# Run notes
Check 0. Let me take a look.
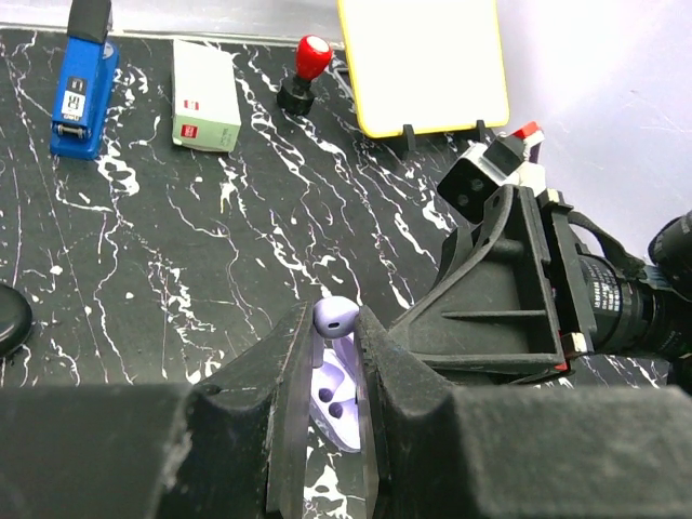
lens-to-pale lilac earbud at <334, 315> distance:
14 centimeters
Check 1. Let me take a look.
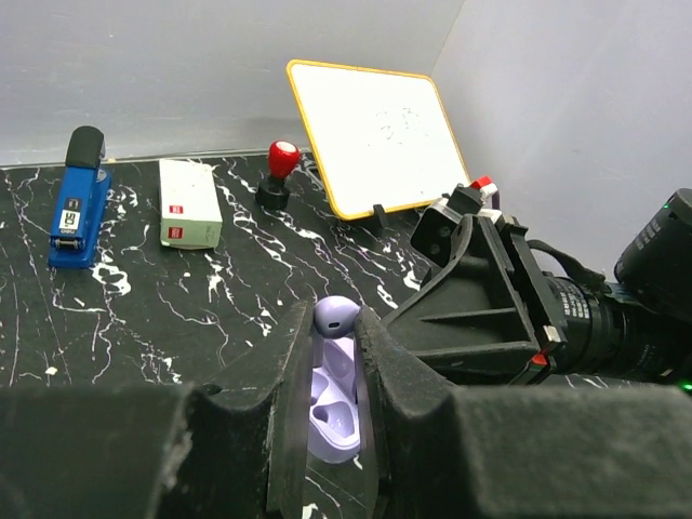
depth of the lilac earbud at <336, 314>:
14 centimeters
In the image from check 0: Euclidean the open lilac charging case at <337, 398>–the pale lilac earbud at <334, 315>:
6 centimeters
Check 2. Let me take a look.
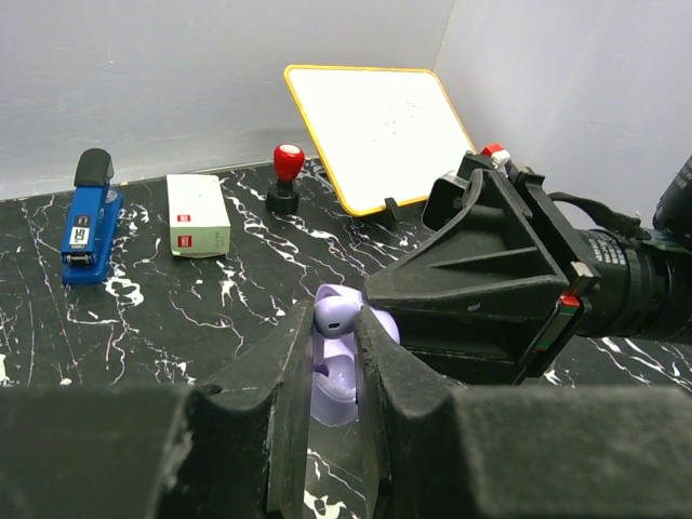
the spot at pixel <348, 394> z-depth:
16 centimeters
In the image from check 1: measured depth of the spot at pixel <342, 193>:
51 centimeters
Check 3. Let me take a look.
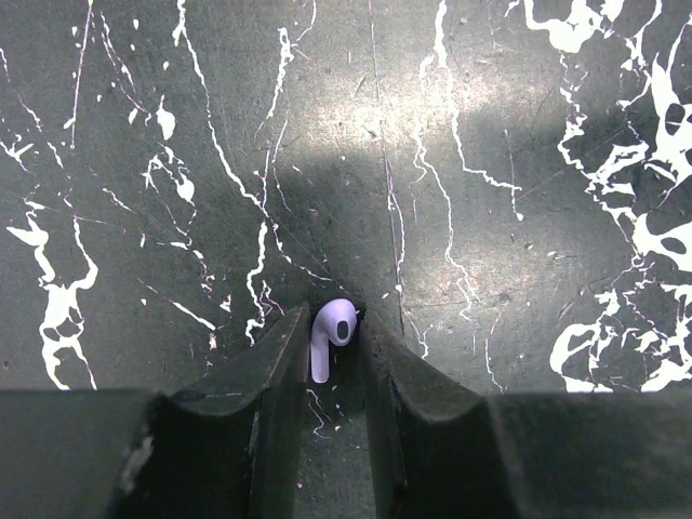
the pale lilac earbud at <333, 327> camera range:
14 centimeters
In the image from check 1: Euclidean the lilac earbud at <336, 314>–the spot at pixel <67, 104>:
47 centimeters
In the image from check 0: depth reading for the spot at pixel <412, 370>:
9 centimeters
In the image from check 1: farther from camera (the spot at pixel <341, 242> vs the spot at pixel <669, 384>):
The spot at pixel <341, 242>
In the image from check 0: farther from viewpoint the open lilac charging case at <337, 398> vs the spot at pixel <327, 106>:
The spot at pixel <327, 106>
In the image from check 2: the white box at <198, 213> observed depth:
41 centimeters
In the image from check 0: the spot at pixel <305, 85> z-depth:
46 centimeters
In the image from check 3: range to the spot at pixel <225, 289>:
15 centimeters
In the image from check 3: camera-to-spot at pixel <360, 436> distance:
16 centimeters
